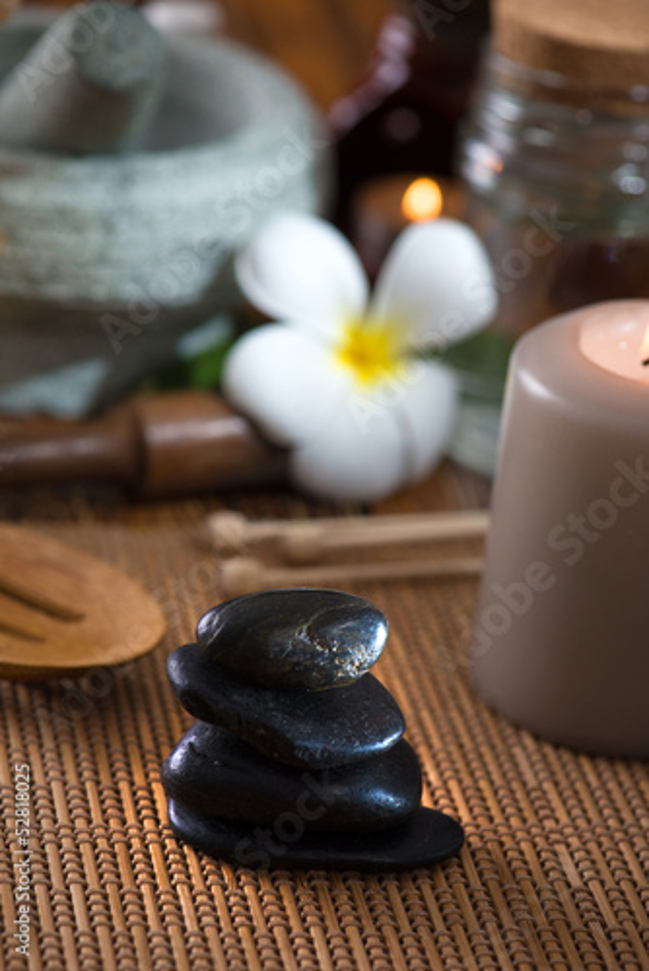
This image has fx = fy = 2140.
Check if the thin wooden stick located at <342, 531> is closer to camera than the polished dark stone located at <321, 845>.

no

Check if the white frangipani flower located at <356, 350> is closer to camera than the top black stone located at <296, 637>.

no

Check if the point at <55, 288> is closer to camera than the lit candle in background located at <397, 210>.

yes

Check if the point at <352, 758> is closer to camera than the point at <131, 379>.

yes

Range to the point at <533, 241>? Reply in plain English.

The point at <533, 241> sits 24.9 inches from the camera.

